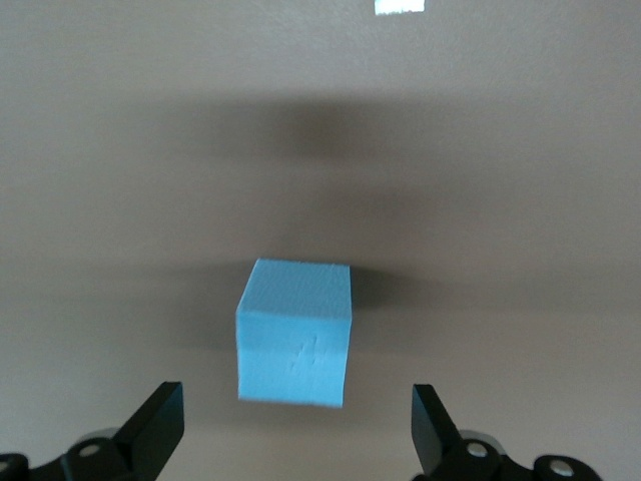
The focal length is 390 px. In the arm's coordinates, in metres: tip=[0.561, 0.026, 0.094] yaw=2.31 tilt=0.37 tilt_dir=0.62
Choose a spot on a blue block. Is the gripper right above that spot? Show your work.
Blue block: pixel (294, 308)
Where the gripper would land: (304, 348)
Offset right in the image ≈ -0.005 m
Offset up in the image ≈ 0.015 m
Image right, in the arm's axes = (cos(yaw), sin(yaw)) = (cos(2.31), sin(2.31)) = (-0.674, 0.739)
Image up, in the arm's axes = (-sin(yaw), cos(yaw)) = (-0.739, -0.674)
Move = offset right · image right + offset up · image up = -0.005 · (-0.674, 0.739) + 0.015 · (-0.739, -0.674) = (-0.008, -0.014) m
New position = tip + move = (0.561, 0.026) + (-0.008, -0.014) = (0.553, 0.012) m
Distance to move = √((-0.008)² + (-0.014)²) = 0.016 m
Lined up (within 0.02 m)? 0.016 < 0.02, so yes
